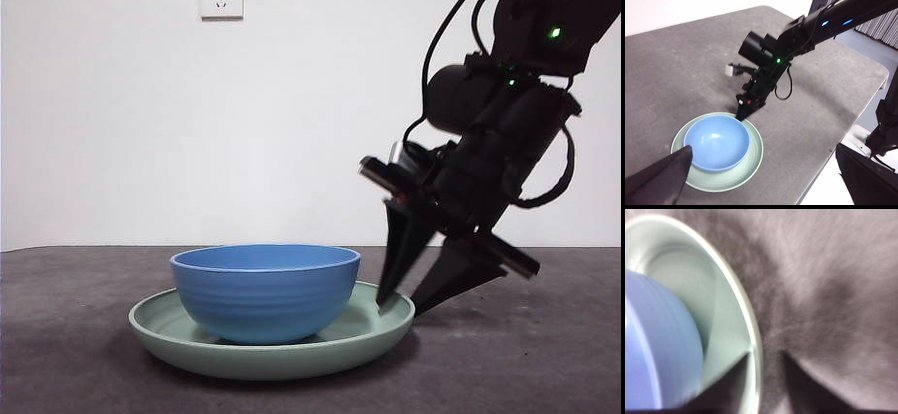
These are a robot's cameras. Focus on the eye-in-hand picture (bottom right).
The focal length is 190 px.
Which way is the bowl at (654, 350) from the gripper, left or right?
Left
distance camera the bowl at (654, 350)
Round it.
About 10 cm
